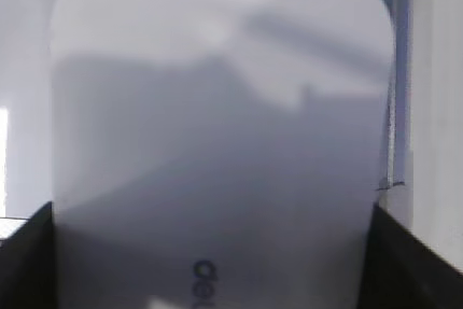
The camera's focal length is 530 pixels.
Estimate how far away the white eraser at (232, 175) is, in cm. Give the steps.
Actual size ≈ 6.2 cm
Endpoints: (55, 175), (378, 175)
Size in the image = 378 - 55 = 323 px
Depth = focal length × actual size / size in the image = 530 × 6.2 / 323 = 10.2 cm
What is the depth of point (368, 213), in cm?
10.2
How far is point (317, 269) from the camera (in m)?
0.104
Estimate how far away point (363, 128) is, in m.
0.098
